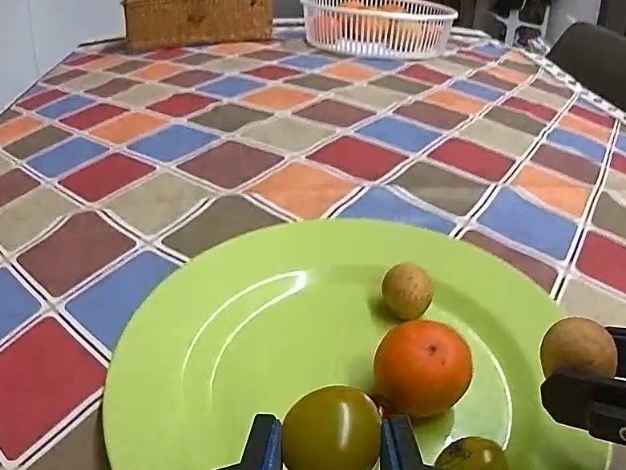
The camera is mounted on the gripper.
Q1. Image-space vertical direction of the green fruit at (333, 426) relative to the woven box at (231, 10): up or down?
A1. down

Q2. In the wrist camera image, does the orange fruit at (422, 365) need to be moved right or left to be at the green plate at (276, 314)?
A2. left

Q3. Down or up in the picture: which way must the orange fruit at (422, 365) go to end up at the woven box at (231, 10)?
A3. up

